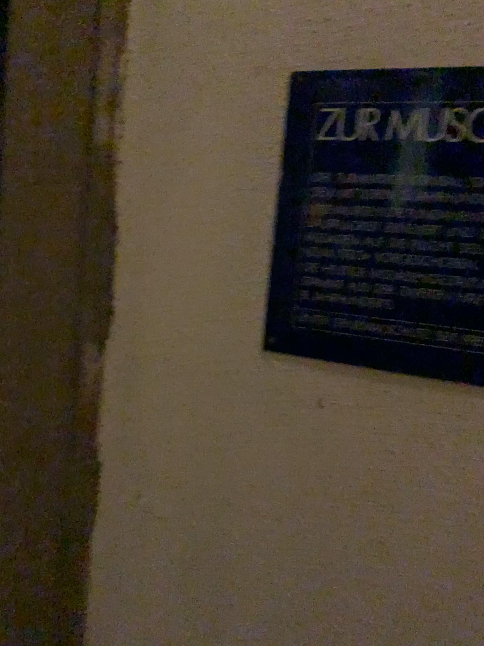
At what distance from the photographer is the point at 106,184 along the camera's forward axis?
622 millimetres

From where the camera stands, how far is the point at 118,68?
2.01 feet

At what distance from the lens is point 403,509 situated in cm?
52

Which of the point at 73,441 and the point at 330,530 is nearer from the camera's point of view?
the point at 330,530

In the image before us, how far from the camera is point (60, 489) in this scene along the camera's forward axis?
2.28 ft

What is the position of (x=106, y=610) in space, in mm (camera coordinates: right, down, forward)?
(-170, 370, 677)

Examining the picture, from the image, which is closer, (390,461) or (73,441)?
(390,461)

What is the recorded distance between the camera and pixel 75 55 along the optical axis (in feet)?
2.15

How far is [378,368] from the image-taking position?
52cm

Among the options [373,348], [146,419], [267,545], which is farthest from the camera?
[146,419]

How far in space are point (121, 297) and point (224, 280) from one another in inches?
5.1

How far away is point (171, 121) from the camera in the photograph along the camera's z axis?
1.93 feet

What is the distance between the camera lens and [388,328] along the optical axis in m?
0.52

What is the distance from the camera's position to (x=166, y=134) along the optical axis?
23.3 inches

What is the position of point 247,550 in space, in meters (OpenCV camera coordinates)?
(0.01, 0.26, 0.59)

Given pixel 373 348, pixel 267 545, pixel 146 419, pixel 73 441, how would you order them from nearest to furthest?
pixel 373 348 → pixel 267 545 → pixel 146 419 → pixel 73 441

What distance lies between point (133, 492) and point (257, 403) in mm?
201

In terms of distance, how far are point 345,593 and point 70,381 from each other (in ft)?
1.35

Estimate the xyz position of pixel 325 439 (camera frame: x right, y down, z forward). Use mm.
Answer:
(86, 126, 551)

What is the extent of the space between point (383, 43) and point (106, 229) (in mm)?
349

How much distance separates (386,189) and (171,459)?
0.37 m

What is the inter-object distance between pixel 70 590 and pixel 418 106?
68cm

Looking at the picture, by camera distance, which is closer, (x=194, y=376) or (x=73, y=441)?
(x=194, y=376)
